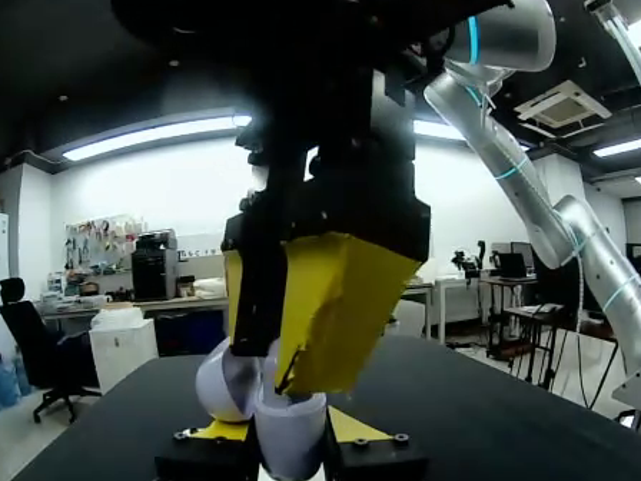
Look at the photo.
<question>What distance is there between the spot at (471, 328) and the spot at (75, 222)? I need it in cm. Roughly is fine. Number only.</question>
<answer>509</answer>
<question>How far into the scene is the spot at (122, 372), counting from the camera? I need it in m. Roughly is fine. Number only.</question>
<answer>1.70</answer>
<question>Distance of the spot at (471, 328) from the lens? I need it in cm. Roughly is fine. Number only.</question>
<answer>337</answer>
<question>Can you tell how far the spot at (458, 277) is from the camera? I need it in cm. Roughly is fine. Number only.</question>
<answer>288</answer>
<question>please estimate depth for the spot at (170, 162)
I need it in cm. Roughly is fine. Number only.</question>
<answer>309</answer>
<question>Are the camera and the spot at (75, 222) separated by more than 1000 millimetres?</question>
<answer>yes</answer>
